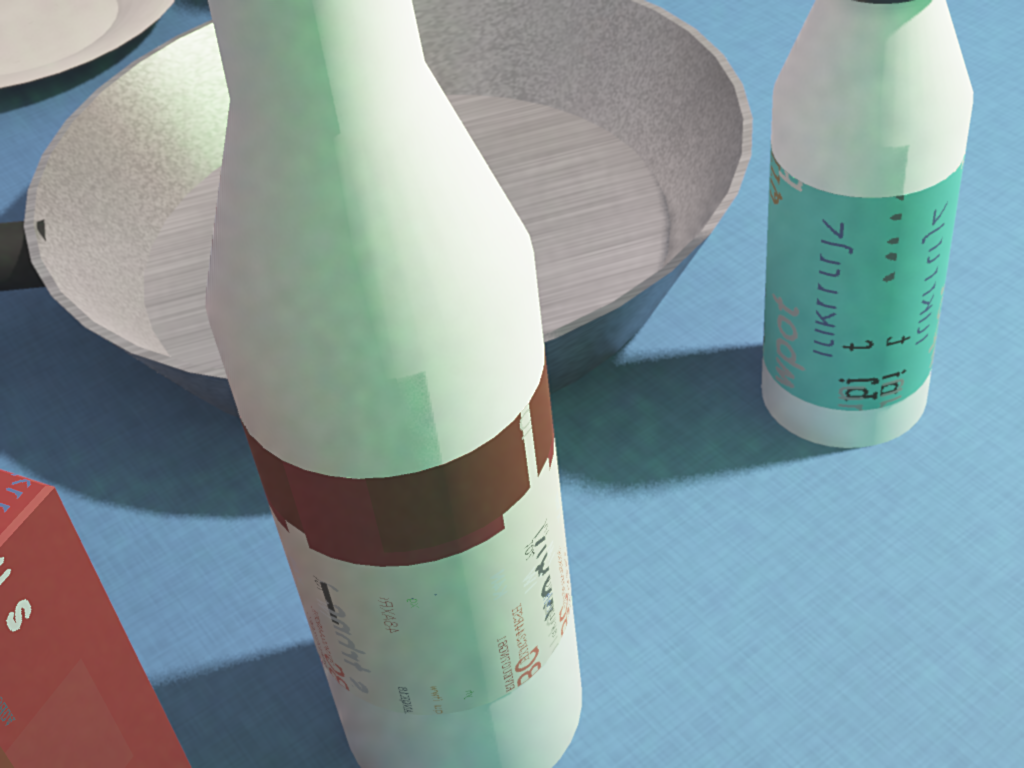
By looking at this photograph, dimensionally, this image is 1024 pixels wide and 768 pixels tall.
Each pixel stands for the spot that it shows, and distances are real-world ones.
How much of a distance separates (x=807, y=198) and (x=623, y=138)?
0.583ft

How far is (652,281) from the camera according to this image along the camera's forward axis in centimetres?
38.2

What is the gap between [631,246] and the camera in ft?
1.513

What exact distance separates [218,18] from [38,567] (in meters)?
0.085

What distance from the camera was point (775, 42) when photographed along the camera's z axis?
0.557 meters

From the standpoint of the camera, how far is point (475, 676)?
0.284 m

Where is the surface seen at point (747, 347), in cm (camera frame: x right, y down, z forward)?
(7.4, -1.1, 42.5)

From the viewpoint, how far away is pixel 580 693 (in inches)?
13.14

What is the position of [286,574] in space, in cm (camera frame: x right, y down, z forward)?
(-6.3, 5.3, 37.6)

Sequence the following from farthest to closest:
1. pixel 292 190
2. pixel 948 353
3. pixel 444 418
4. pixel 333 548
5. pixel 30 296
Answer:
pixel 30 296
pixel 948 353
pixel 333 548
pixel 444 418
pixel 292 190

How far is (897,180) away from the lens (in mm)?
326

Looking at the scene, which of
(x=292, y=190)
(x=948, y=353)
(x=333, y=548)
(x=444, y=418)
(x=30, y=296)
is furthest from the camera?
(x=30, y=296)

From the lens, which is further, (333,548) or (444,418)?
(333,548)

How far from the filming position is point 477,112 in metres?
0.533

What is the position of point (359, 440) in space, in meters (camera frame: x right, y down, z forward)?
(-0.026, 0.010, 0.234)

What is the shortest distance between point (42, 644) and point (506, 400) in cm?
8.8

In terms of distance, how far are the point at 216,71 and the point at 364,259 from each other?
1.099ft

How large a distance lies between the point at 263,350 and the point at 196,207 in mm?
293

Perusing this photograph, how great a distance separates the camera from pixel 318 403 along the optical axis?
0.229 metres

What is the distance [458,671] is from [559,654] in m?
0.031

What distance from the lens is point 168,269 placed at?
47.7 centimetres

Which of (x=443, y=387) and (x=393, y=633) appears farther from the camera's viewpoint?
(x=393, y=633)
